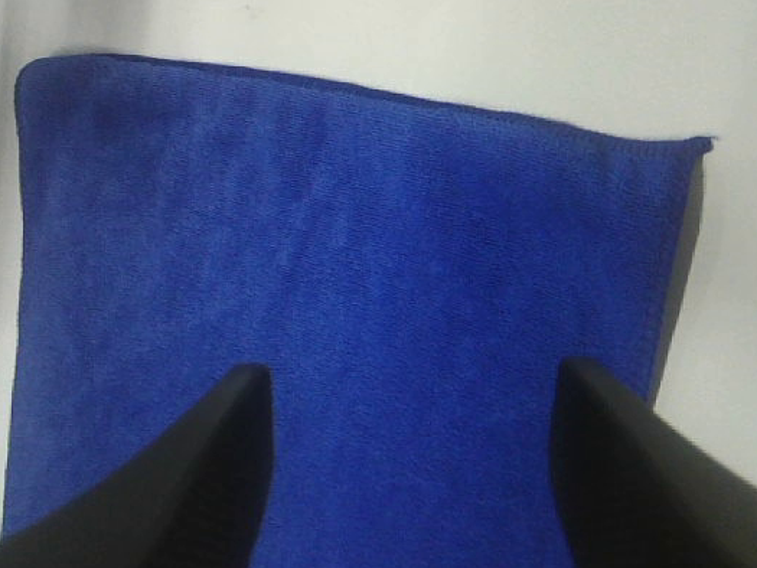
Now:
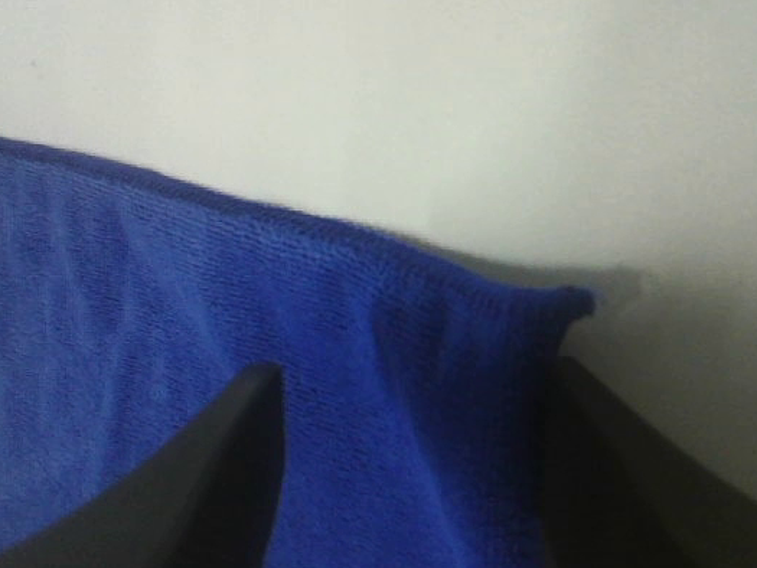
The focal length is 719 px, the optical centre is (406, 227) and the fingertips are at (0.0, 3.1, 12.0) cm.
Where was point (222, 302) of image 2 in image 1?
[420, 164]
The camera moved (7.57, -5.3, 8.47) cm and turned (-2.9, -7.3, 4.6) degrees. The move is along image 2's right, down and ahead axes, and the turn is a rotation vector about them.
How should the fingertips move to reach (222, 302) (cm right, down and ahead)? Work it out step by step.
Match in image 1: (420, 164)
Lens distortion: small
Corrected for the turn = (420, 164) rotated by (2.9, 7.3, -4.6) degrees = (506, 122)
Parallax in x = 506 - 222 = 284 px
Pixels from centre = 506 - 406 = 100 px
Depth = (focal length * move right - pixels from centre * move ahead) / parallax = (719 * 7.57 - 100 * 8.47) / 284 = (5442.83 - 847) / 284 = 4595.83 / 284 = 16.2 cm
Right of the camera = (x - centre x) * depth / focal length = (222 - 406) * 16.2 / 719 = -4.1 cm
Down from the camera = (y - centre y) * depth / focal length = (302 - 227) * 16.2 / 719 = 1.7 cm
From the fingertips = (right, down, depth) - fingertips = (-4.1, 1.7, 16.2) - (0.0, 3.1, 12.0) = (-4.1, -1.4, 4.2) cm
Would the fingertips close on that exact spot? no
